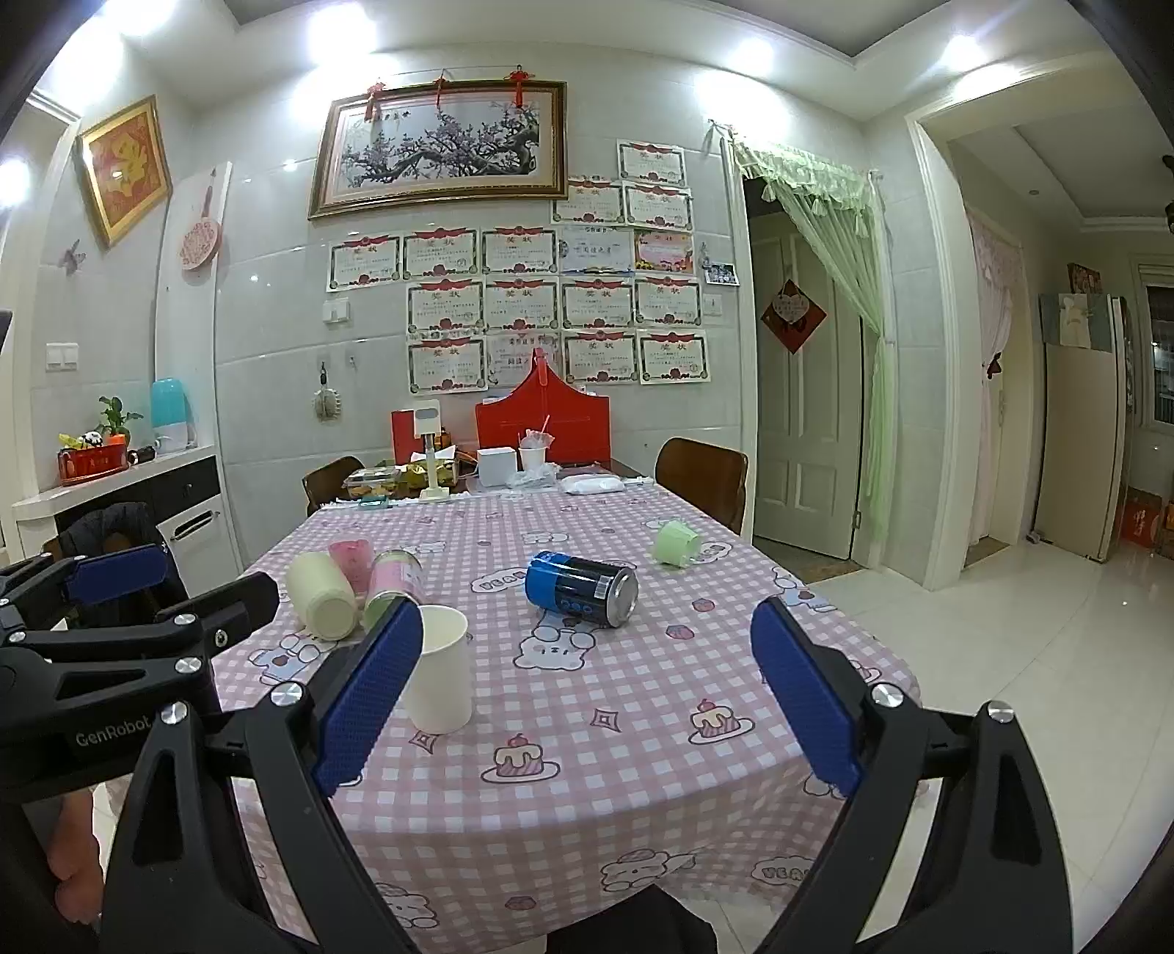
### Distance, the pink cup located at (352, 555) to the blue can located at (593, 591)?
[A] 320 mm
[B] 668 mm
A

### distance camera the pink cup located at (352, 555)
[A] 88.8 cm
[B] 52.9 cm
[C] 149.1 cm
B

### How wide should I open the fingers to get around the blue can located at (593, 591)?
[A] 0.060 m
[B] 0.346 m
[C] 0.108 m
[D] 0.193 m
A

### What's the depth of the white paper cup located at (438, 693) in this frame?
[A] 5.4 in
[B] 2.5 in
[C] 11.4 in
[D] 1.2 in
C

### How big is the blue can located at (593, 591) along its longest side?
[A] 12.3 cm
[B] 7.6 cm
A

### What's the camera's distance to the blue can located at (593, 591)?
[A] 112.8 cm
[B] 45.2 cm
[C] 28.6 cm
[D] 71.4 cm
B

